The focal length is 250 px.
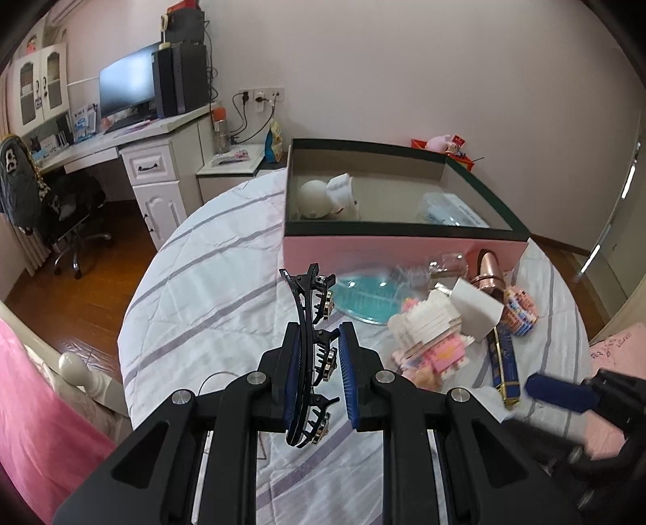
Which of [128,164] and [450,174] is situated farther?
[128,164]

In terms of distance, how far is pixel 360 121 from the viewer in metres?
1.181

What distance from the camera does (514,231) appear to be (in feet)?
0.681

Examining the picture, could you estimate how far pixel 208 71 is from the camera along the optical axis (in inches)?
37.02

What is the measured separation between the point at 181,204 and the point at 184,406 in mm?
1132

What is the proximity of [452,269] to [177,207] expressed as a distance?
1.131 m

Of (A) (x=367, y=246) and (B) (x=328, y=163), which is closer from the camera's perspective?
(A) (x=367, y=246)

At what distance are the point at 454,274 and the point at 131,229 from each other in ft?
6.145

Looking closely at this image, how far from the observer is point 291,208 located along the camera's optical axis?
228mm

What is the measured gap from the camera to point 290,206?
222 millimetres

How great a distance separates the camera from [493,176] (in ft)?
4.248

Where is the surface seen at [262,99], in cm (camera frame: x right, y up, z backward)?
(-29.4, 88.8, -109.6)

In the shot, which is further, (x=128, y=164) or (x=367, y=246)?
(x=128, y=164)

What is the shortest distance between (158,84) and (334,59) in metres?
0.866

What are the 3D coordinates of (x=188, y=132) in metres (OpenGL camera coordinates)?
(-0.575, 0.598, -0.890)

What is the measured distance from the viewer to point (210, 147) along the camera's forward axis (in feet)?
3.658

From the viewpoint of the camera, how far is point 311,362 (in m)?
0.107
